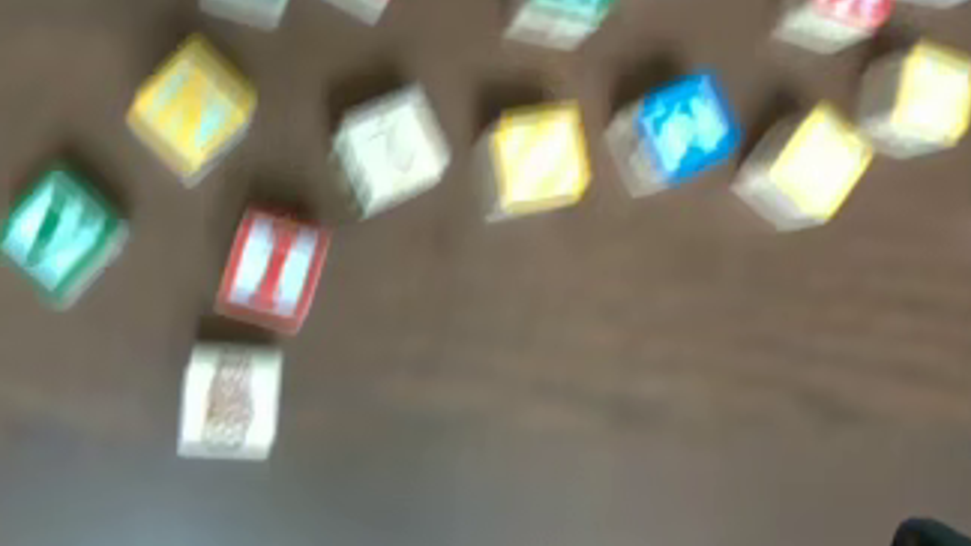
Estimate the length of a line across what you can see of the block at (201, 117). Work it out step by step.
Actual size: about 3.4 cm
Edges: (157, 74), (230, 146)
Size in pixels = sqrt((230 - 157)^2 + (146 - 74)^2) = 103 px
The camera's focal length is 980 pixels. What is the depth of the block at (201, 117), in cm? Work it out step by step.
Distance = focal length * actual size / size in pixels = 980 * 3.4 / 103 = 32.3 cm
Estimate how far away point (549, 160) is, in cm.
34.6
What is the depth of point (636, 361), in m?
0.377
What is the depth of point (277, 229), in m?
0.328
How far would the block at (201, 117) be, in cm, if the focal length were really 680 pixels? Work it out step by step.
Distance = focal length * actual size / size in pixels = 680 * 3.4 / 103 = 22.4 cm
